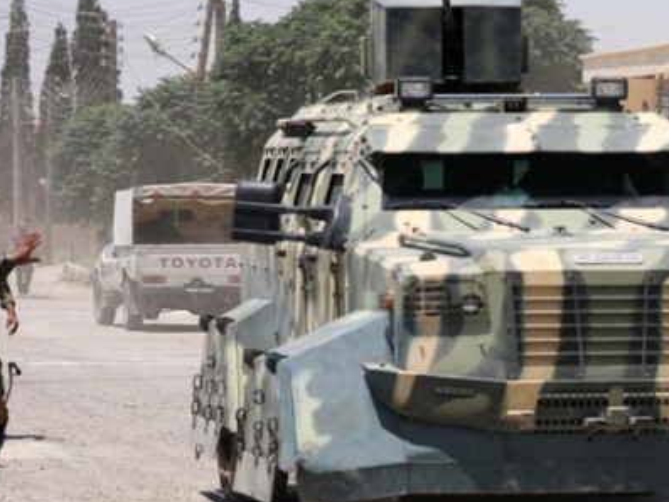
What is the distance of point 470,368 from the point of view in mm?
11099

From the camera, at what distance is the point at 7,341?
3394cm

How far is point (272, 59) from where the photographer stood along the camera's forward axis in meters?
65.5

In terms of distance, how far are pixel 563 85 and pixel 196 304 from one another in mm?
29543

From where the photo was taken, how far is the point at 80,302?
2154 inches

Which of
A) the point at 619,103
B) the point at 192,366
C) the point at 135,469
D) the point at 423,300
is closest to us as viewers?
the point at 423,300

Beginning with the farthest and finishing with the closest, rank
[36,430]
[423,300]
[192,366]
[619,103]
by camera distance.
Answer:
[192,366] > [36,430] > [619,103] > [423,300]

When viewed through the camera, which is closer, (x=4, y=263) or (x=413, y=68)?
(x=4, y=263)

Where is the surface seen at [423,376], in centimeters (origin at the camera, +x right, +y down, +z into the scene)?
(41, 58, 1110)

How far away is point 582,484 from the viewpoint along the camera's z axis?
37.2 feet

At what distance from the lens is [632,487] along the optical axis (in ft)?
37.3

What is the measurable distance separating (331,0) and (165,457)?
4915 centimetres

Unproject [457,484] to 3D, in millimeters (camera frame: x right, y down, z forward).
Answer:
(572, 1086, 11235)

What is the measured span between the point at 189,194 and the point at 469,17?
79.0ft

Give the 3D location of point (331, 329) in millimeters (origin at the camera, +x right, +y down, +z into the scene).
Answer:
(-16, 376, 11619)

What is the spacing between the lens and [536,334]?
11.1 metres

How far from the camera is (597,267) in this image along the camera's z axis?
11.2 m

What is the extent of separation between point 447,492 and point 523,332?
0.83 m

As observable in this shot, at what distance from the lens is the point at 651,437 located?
11360 mm

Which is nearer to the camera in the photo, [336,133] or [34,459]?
[336,133]

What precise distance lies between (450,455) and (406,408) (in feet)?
1.02

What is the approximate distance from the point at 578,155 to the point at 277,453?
2523mm

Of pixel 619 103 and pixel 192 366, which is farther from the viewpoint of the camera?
pixel 192 366
